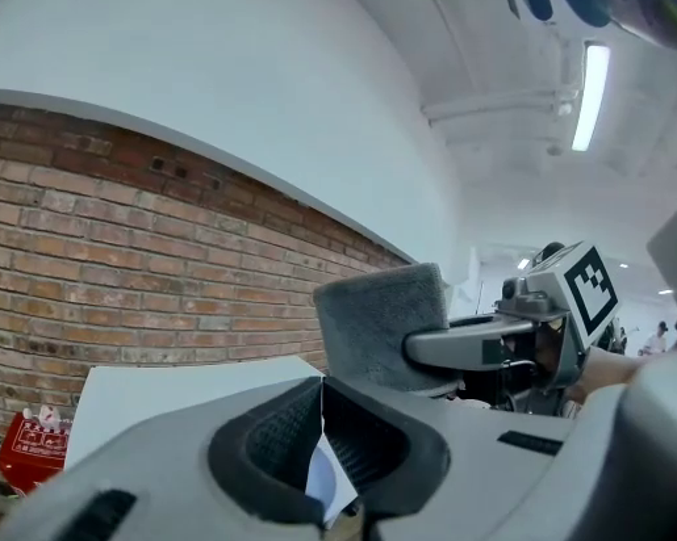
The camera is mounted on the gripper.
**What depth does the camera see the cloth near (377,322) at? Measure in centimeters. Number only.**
17.0

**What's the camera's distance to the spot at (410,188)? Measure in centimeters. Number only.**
134.2

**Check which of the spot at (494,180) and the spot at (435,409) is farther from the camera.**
spot at (494,180)

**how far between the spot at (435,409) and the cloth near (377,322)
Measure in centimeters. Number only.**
10.9

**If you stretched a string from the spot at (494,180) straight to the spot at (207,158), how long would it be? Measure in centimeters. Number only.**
361.6

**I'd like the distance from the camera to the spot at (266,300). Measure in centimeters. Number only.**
76.0

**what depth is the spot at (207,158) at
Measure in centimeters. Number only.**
52.7

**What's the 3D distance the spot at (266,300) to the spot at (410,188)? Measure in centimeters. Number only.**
122.1

